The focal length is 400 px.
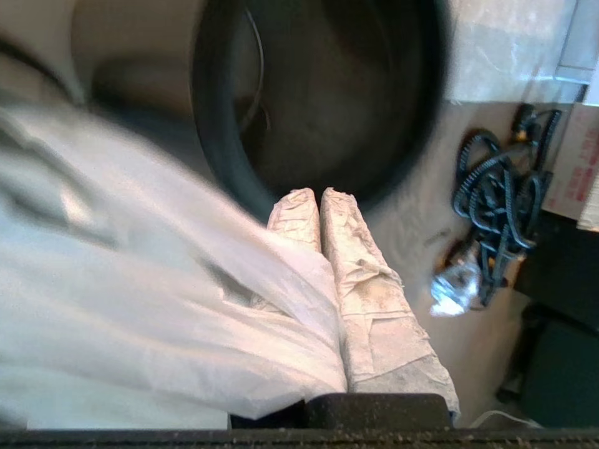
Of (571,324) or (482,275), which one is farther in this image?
(571,324)

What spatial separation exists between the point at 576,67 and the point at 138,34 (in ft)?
3.294

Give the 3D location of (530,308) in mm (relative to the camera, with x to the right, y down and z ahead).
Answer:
(784, 286, 1396)

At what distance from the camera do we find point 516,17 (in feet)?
2.830

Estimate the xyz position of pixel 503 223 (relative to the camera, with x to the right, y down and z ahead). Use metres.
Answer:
(0.498, -0.002, 1.005)

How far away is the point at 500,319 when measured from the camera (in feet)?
4.227

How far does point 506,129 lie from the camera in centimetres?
95.7

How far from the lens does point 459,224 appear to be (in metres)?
0.982

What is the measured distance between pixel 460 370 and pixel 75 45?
1.294 meters

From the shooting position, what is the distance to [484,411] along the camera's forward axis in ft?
4.959

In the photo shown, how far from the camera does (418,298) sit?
0.994 metres

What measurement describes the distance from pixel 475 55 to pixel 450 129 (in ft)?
0.496

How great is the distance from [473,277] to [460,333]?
239 millimetres

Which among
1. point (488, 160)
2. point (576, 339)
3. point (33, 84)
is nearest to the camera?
point (33, 84)

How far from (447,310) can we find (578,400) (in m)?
0.681

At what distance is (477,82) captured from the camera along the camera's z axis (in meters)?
0.853

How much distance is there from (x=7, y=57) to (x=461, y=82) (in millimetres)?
762

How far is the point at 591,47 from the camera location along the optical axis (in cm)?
93.1

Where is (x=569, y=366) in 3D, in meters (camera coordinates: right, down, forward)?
(0.879, 0.466, 1.340)

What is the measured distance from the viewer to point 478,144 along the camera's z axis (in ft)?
2.958

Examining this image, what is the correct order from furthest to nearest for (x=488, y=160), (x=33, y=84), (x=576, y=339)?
(x=576, y=339), (x=488, y=160), (x=33, y=84)

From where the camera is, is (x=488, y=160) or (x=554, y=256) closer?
(x=488, y=160)

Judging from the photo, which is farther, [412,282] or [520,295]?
[520,295]
